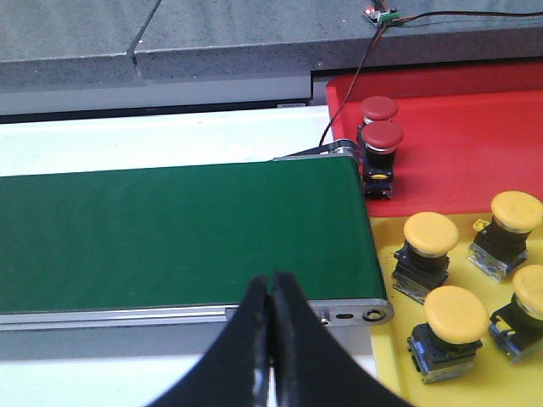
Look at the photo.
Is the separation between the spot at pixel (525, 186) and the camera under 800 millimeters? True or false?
true
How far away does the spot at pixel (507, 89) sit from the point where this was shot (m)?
roughly 0.548 meters
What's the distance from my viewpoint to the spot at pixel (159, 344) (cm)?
roughly 34.7 centimeters
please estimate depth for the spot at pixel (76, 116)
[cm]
roughly 60.1 centimeters
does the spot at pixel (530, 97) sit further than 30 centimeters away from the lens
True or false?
true
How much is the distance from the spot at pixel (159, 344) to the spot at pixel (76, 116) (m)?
roughly 0.392 meters
